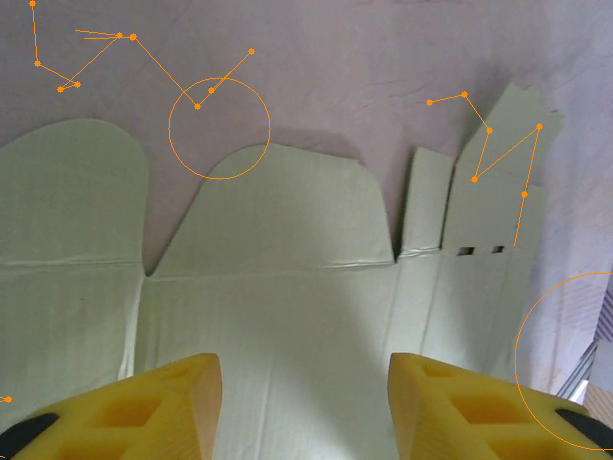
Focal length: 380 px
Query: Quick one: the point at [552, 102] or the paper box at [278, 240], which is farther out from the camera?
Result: the point at [552, 102]
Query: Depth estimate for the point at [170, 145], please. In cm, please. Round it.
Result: roughly 9 cm
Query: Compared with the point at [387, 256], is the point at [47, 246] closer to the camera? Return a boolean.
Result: true
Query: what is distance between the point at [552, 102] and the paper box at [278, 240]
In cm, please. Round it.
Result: roughly 23 cm
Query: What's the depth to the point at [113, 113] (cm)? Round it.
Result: roughly 8 cm
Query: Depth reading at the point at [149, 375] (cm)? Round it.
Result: roughly 8 cm
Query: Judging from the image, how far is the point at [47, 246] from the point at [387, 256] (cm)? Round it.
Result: roughly 12 cm
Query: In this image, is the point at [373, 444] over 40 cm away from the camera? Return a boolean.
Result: false
